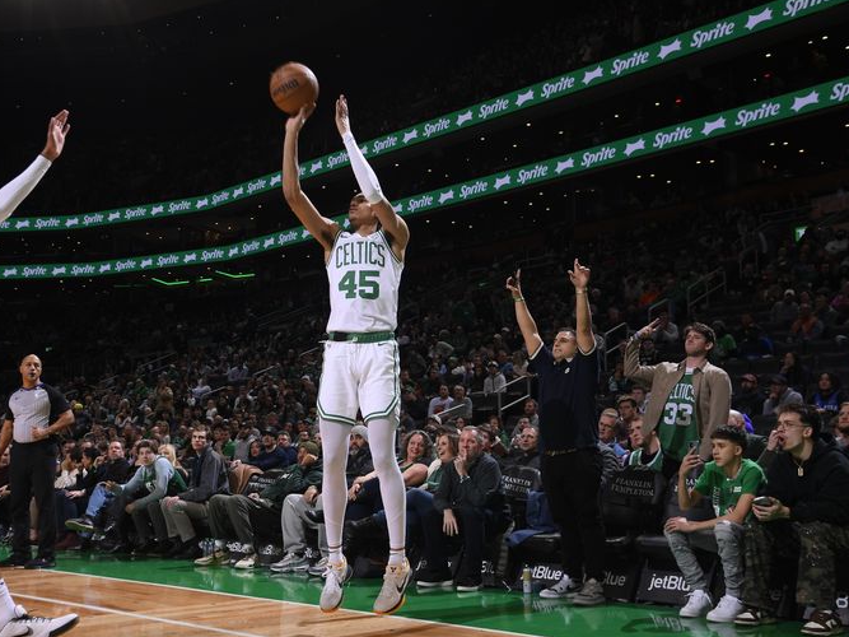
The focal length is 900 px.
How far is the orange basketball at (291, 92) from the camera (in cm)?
502.3
